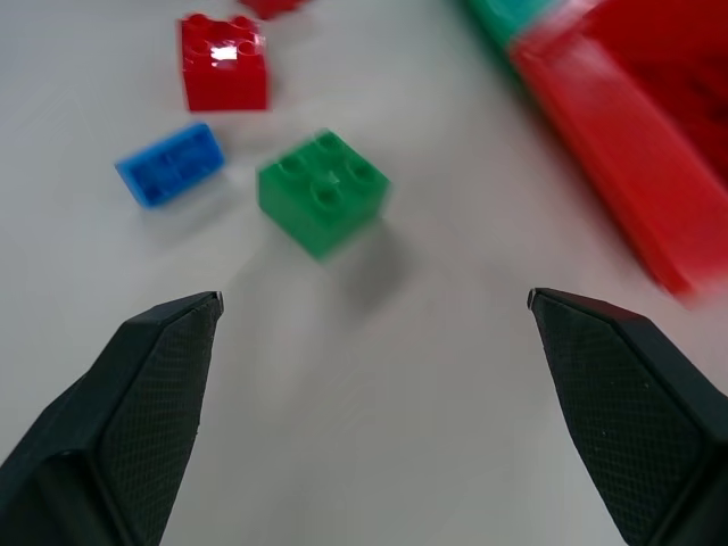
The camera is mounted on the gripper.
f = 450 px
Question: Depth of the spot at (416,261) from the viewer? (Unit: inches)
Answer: It's 6.9 in away.

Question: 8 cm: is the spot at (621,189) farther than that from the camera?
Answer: Yes

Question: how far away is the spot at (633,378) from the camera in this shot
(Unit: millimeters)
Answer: Roughly 68 mm from the viewpoint.

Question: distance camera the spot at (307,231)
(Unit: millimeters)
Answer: It's 156 mm away.

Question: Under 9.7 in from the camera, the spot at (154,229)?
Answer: Yes

